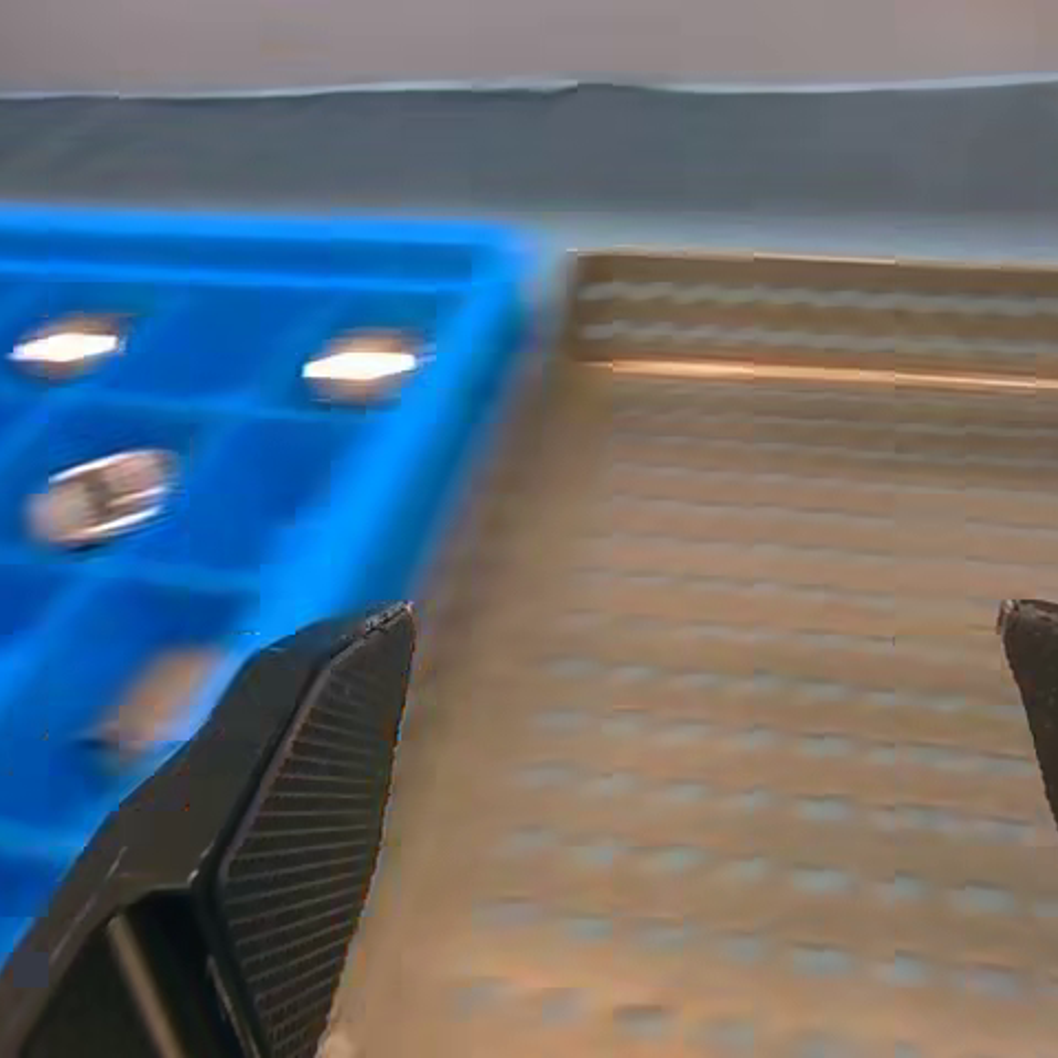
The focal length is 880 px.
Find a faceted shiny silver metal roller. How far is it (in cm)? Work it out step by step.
Position in the image: (71, 347)
Edge pixels: (18, 367), (122, 326)
Apparent size = √((122 − 18)² + (367 − 326)²) = 112 px
Actual size ≈ 3.4 cm
Depth = focal length × actual size / apparent size = 880 × 3.4 / 112 = 26.7 cm
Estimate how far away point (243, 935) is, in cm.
6.1
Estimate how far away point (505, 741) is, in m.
0.20
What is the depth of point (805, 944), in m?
0.17
